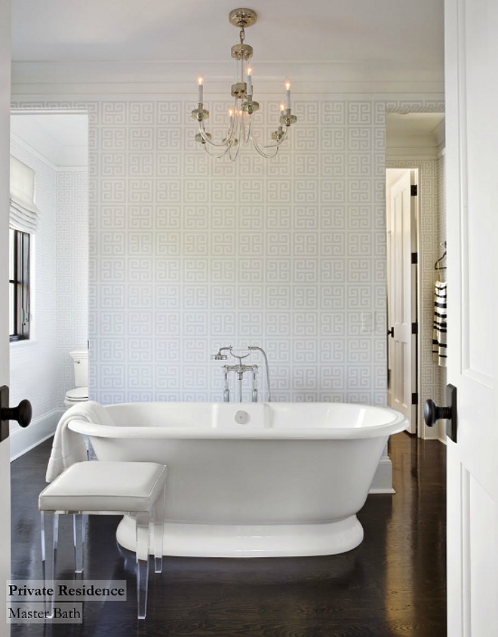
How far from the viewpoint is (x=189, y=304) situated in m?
3.47

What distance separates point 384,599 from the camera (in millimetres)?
2064

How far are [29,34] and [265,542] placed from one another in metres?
3.13

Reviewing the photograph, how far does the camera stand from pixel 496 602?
0.79 metres

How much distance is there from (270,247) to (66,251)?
8.64ft

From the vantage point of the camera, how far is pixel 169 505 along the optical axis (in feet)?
7.99

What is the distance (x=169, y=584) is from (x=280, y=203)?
2356 mm

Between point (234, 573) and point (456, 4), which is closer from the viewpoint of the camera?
point (456, 4)

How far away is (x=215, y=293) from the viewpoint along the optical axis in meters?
3.46

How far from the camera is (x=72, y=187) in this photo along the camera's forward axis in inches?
202

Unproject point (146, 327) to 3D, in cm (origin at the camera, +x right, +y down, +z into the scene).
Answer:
(-70, 6, 347)

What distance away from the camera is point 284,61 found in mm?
3271

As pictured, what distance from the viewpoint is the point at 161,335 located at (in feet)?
11.4

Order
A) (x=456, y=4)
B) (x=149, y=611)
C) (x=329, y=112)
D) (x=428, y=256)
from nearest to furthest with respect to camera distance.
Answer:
(x=456, y=4), (x=149, y=611), (x=329, y=112), (x=428, y=256)

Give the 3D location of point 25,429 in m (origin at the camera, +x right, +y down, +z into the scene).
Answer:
(-1.83, 0.91, 4.16)

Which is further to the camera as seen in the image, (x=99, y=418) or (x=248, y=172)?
(x=248, y=172)

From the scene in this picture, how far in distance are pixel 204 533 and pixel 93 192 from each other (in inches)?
90.4

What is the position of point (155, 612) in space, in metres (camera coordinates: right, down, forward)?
(-0.36, 1.14, 1.98)

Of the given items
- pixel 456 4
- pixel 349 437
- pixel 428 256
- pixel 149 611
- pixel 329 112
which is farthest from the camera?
pixel 428 256

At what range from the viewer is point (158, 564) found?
7.50 feet

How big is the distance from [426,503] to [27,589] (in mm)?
2217

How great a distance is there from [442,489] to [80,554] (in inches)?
88.4

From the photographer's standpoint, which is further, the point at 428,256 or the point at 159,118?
the point at 428,256
